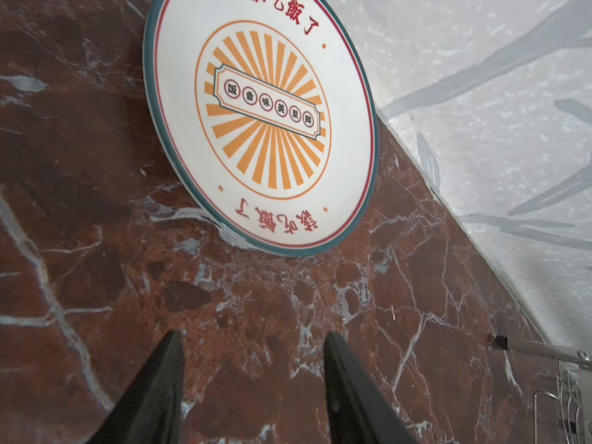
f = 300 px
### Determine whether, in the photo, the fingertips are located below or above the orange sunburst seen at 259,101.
below

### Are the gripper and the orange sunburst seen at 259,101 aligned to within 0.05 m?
yes

